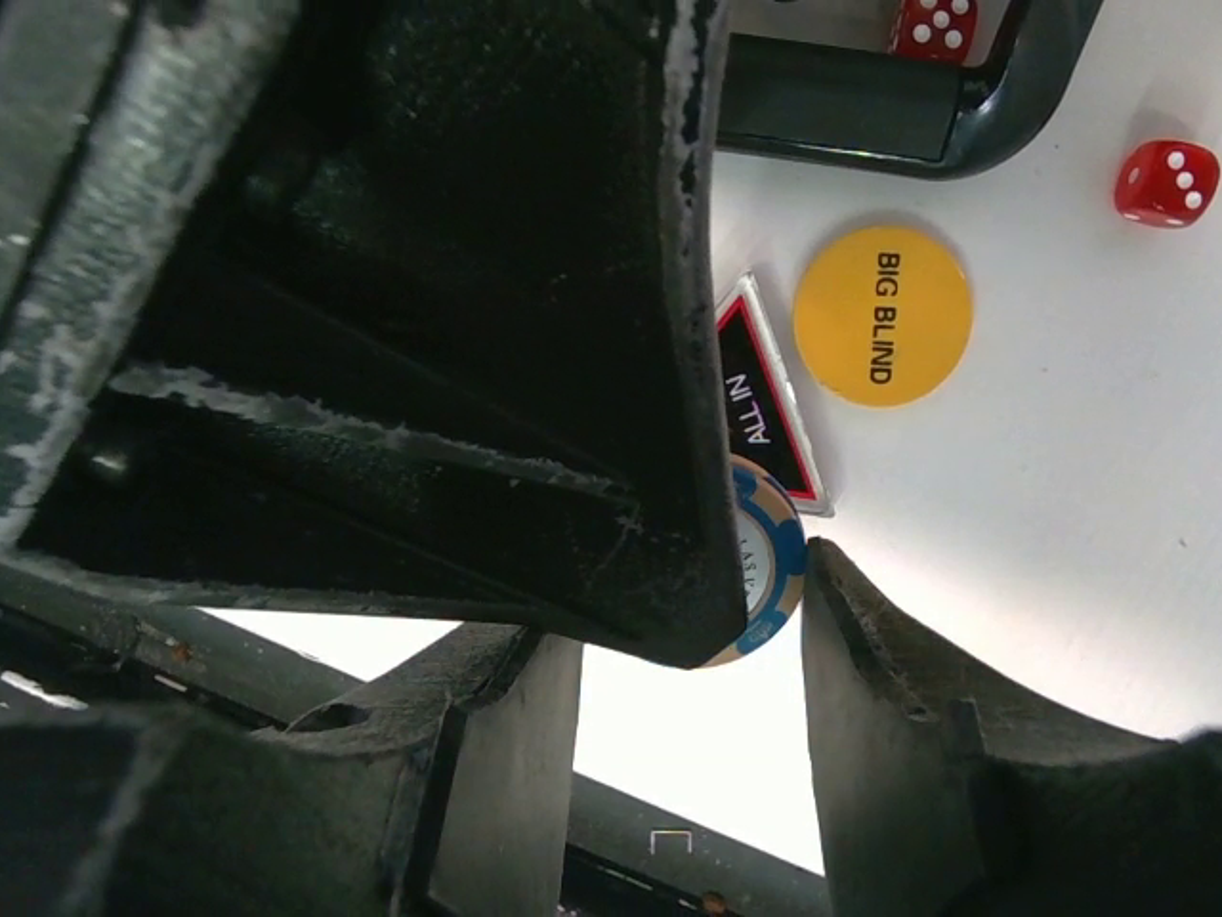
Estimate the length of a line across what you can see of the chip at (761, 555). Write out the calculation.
Physical span ≈ 3.3 cm
Endpoints: (749, 654), (772, 476)
Span in pixels = √((772 - 749)² + (654 - 476)²) = 179 px
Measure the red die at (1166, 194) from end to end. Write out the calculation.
Physical span ≈ 2.1 cm
Endpoints: (1166, 140), (1166, 226)
Span in pixels = 226 - 140 = 86 px
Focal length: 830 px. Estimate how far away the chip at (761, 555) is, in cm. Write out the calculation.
Depth = focal length · physical span / span in pixels = 830 · 3.3 / 179 = 15.3 cm
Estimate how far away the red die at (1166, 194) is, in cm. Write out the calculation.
Depth = focal length · physical span / span in pixels = 830 · 2.1 / 86 = 20.3 cm
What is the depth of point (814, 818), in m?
0.25
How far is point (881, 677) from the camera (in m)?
0.09
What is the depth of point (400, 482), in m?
0.08
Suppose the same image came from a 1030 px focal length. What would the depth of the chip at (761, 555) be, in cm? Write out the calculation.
Depth = focal length · physical span / span in pixels = 1030 · 3.3 / 179 = 19.0 cm
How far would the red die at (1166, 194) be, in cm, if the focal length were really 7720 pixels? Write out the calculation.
Depth = focal length · physical span / span in pixels = 7720 · 2.1 / 86 = 188.5 cm
